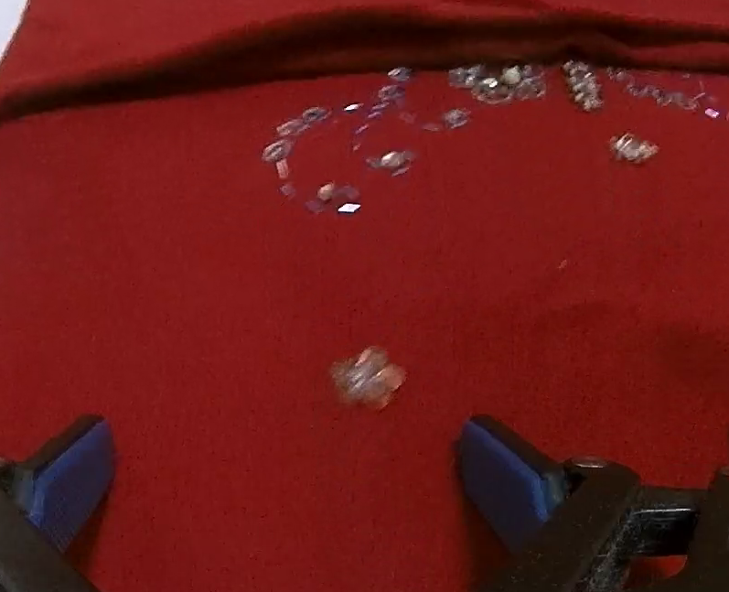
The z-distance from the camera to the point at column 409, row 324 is 17 centimeters.
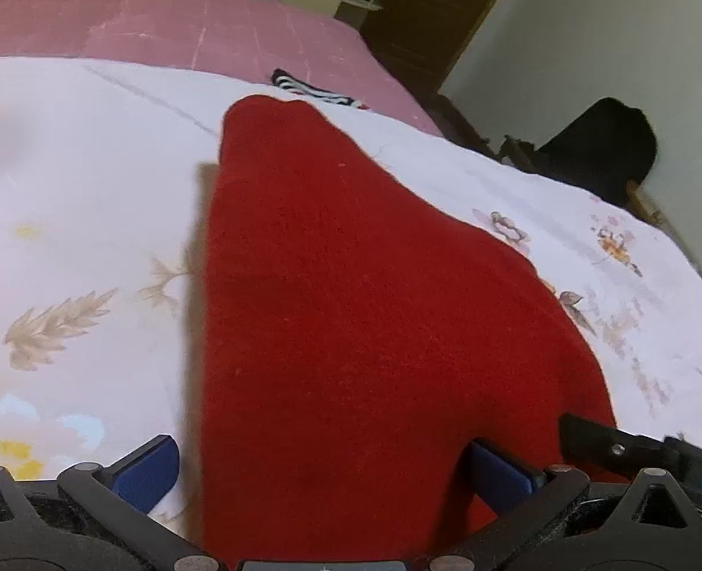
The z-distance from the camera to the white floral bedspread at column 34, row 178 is 20 centimeters.
